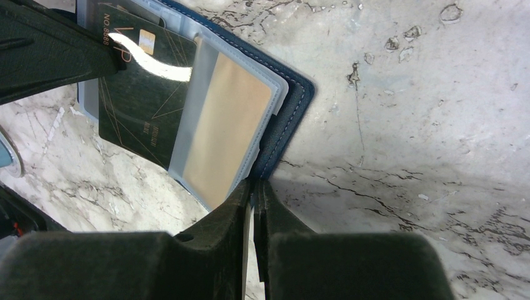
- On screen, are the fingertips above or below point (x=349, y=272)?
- In the photo, the fingertips are above point (x=349, y=272).
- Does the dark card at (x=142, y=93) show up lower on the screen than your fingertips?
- No.
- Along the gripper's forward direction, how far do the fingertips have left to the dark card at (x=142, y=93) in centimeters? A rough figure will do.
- Around 5 centimeters to go.
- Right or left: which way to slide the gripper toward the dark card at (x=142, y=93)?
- Left, as far as I can tell.
